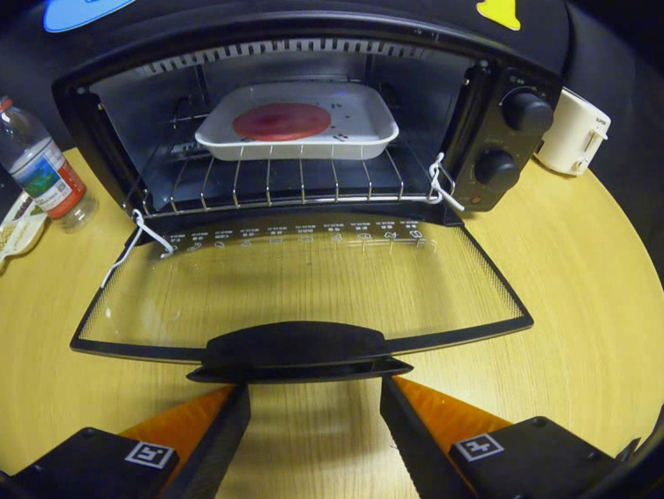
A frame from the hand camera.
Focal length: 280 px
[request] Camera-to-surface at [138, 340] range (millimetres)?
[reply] 150 mm
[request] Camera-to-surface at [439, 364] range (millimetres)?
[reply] 163 mm
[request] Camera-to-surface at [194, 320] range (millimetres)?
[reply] 168 mm
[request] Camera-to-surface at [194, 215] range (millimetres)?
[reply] 207 mm
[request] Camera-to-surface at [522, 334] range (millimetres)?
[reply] 176 mm
